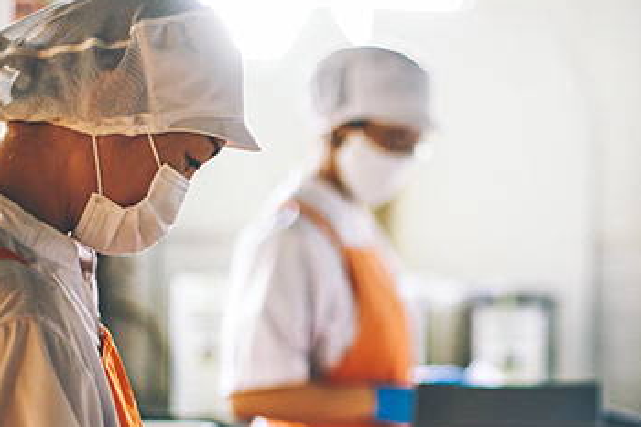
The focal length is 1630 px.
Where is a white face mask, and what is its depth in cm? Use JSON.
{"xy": [134, 218], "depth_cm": 158.0}
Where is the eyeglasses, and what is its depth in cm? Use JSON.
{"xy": [391, 136], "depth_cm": 279.1}
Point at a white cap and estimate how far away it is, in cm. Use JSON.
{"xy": [114, 65], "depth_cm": 151.2}
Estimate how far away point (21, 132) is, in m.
1.558
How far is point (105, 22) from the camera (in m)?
1.517
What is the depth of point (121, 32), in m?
1.516
